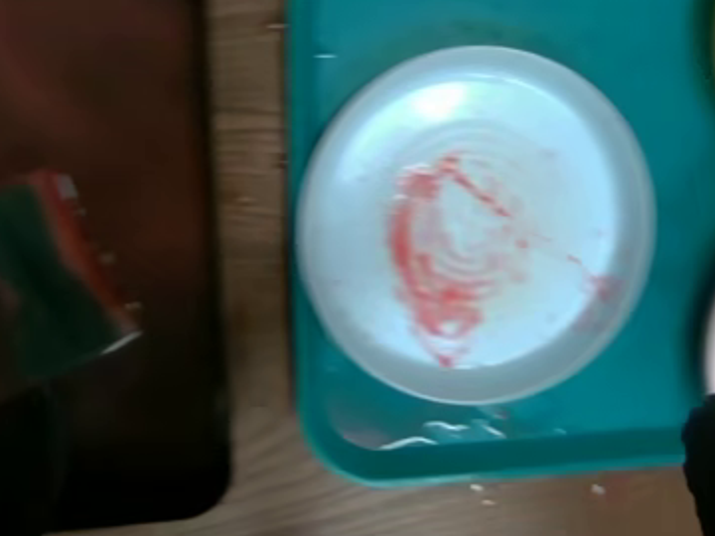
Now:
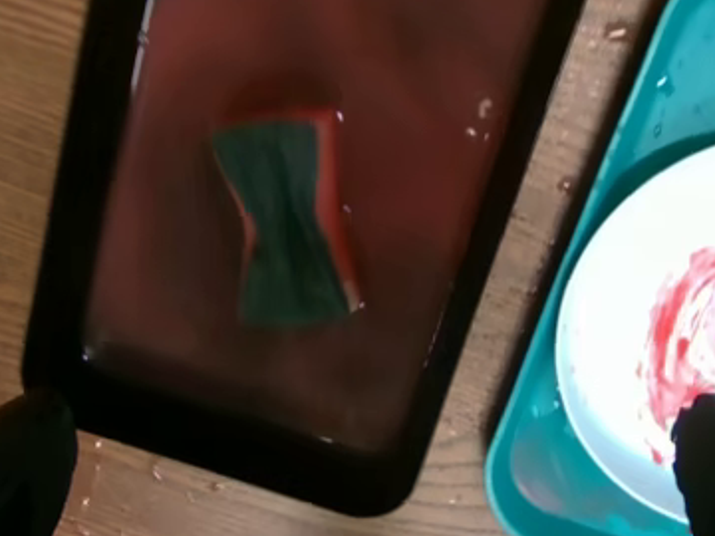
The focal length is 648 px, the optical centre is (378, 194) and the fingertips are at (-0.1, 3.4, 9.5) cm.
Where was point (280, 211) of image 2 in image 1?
[21, 266]
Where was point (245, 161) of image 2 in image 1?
out of view
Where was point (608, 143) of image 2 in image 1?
[291, 116]
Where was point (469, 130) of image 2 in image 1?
[172, 141]
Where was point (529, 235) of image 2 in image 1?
[264, 215]
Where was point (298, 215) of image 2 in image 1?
[41, 264]
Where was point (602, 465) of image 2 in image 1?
[402, 387]
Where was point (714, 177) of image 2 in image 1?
[385, 111]
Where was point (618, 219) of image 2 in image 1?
[321, 172]
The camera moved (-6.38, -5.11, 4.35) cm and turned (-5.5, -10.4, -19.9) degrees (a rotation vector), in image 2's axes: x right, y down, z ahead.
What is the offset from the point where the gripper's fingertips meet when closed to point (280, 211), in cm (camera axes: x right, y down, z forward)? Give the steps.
Match in image 1: (21, 266)
Lens distortion: small
Without the rotation = (21, 266) rotated by (5.5, 10.4, 19.9) degrees = (167, 105)
Parallax in x = 167 - 280 = -113 px
Pixels from centre = 167 - 378 = -211 px
Depth = (focal length * move right - pixels from centre * move ahead) / parallax = (648 * (-6.38) - (-211) * 4.35) / (-113) = (-4134.24 - (-917.85)) / (-113) = -3216.39 / (-113) = 28.5 cm
Right of the camera = (x - centre x) * depth / focal length = (280 - 378) * 28.5 / 648 = -4.3 cm
Down from the camera = (y - centre y) * depth / focal length = (211 - 194) * 28.5 / 648 = 0.7 cm
From the fingertips = (right, down, depth) - fingertips = (-4.3, 0.7, 28.5) - (-0.1, 3.4, 9.5) = (-4.2, -2.7, 19.0) cm
Between the fingers? no
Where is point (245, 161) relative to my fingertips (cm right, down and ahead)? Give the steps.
Match in image 1: out of view, so can't triangulate
Estimated depth ≈ 27.6 cm
Right of the camera = (x - centre x) * depth / focal length = (245 - 378) * 27.6 / 648 = -5.7 cm
Down from the camera = (y - centre y) * depth / focal length = (161 - 194) * 27.6 / 648 = -1.4 cm
From the fingertips = (right, down, depth) - fingertips = (-5.7, -1.4, 27.6) - (-0.1, 3.4, 9.5) = (-5.6, -4.8, 18.1) cm
Between the fingers? no
